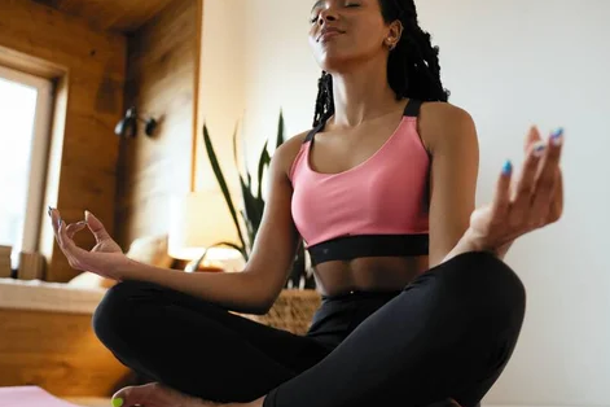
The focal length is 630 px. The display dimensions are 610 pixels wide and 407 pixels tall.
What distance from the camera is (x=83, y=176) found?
3.83m

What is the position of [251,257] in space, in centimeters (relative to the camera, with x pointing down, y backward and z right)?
(10, -113, -10)

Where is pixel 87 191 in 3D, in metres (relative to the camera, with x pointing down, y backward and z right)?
(-0.08, -3.84, -1.34)

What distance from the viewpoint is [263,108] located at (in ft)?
11.2

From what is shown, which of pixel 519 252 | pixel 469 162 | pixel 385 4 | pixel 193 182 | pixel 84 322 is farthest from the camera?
pixel 193 182

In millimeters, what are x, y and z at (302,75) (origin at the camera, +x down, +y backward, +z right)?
(-633, -3145, -14)

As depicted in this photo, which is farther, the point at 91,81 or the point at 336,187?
the point at 91,81

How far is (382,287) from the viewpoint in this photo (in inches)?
38.1

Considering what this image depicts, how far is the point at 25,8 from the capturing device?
12.2ft

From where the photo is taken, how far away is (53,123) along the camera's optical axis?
3.87 m

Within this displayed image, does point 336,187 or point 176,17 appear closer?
point 336,187

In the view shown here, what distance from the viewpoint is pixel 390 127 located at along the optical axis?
1.09m

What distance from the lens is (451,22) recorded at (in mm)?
2512

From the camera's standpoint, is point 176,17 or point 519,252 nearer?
point 519,252

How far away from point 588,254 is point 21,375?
2137mm

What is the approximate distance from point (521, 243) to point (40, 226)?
9.13ft

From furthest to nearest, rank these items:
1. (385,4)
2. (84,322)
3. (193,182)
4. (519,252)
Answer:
(193,182) → (84,322) → (519,252) → (385,4)

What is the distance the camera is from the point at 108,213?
3.97m

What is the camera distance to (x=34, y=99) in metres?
3.87

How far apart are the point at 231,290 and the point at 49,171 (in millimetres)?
3129

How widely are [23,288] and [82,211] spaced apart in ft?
4.74

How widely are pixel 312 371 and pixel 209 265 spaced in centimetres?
210

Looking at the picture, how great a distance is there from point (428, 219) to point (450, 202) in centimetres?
8
